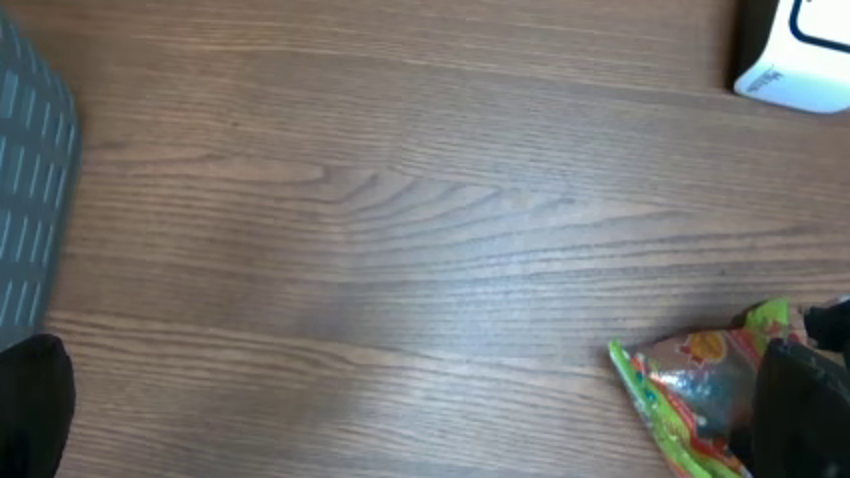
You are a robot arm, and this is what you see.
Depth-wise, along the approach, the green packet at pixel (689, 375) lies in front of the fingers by 246 mm.
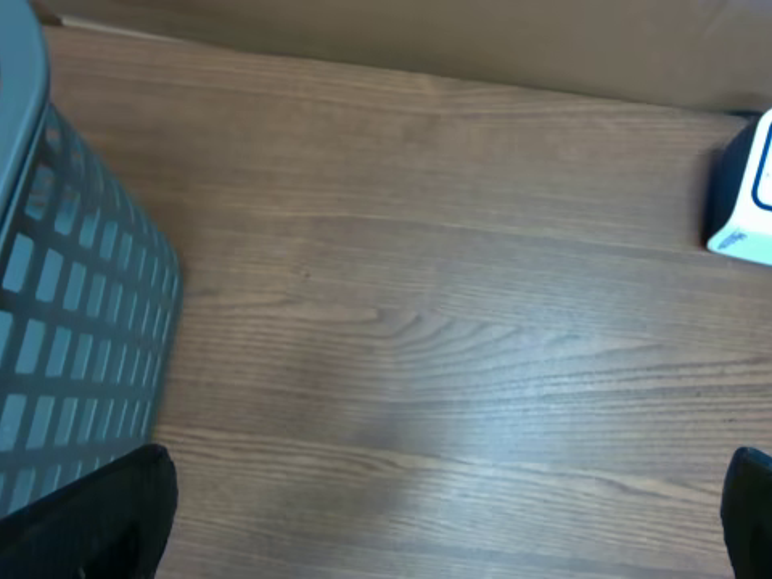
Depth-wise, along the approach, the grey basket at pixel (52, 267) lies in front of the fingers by 180 mm.
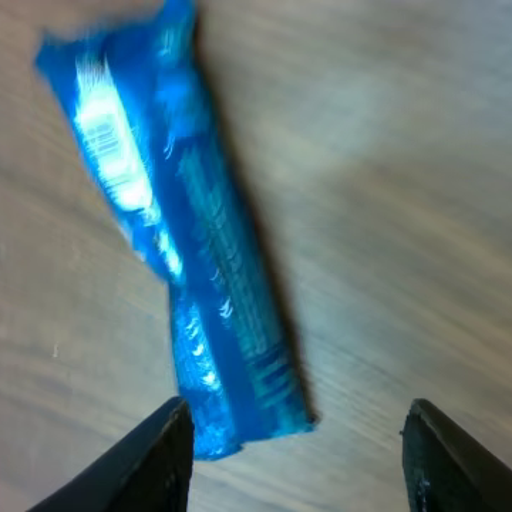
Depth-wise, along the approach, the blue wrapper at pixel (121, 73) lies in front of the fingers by 104 mm.
